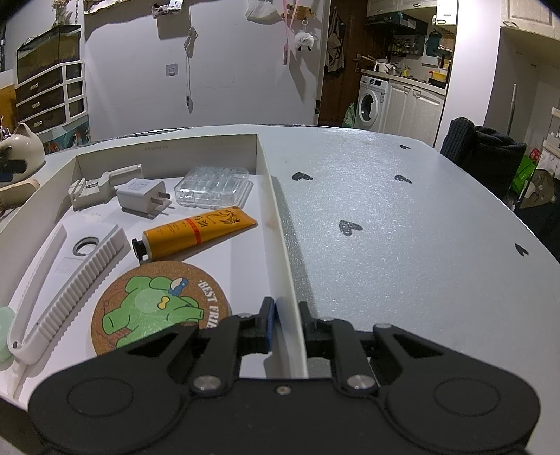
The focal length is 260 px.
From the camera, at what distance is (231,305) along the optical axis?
0.563 ft

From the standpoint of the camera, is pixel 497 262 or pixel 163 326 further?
pixel 497 262

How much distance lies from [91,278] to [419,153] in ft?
1.941

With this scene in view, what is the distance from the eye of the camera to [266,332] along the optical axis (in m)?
0.091

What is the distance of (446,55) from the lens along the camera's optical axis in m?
1.432

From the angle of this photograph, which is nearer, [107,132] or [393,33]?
[107,132]

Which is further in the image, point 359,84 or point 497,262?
point 359,84

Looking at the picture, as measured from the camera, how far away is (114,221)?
240mm

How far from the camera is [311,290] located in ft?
0.620

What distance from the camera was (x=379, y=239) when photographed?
242 millimetres

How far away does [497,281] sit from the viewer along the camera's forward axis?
7.73 inches

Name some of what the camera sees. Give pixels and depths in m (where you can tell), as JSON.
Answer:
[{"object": "clear plastic case", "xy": [213, 185]}, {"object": "cork coaster", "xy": [157, 308], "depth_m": 0.153}, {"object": "white tray", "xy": [277, 224], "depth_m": 0.161}, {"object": "orange tube", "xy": [196, 233], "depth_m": 0.212}, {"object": "white charger", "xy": [141, 198], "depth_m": 0.238}]

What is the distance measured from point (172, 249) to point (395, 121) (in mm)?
2511

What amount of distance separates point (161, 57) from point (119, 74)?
22.4cm

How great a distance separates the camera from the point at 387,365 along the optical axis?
0.064 m

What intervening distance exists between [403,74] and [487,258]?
2761 mm

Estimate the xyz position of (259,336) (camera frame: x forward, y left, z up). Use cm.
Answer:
(8.7, 0.7, -3.8)

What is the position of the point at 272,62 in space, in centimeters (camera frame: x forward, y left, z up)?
(99.7, 3.8, 73.5)
